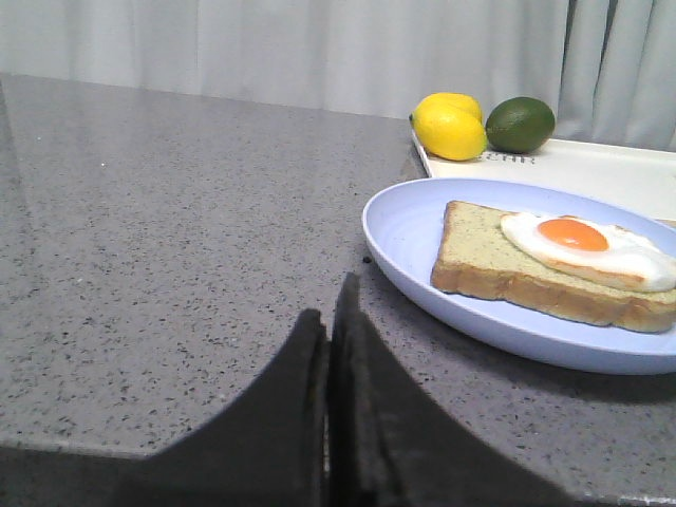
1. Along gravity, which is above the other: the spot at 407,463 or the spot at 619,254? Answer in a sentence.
The spot at 407,463 is higher.
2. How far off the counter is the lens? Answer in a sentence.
The camera is at 0.156 meters.
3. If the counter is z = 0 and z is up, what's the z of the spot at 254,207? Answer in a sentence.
Its height is 0.000 meters.
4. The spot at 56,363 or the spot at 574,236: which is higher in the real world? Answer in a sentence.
The spot at 574,236 is higher.
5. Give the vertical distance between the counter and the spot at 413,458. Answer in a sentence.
It's 0.106 meters up.
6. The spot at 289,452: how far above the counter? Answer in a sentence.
It's 0.105 meters up.
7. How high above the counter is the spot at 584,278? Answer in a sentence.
It's 0.024 meters up.
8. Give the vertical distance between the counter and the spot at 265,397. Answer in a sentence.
Its height is 0.099 meters.
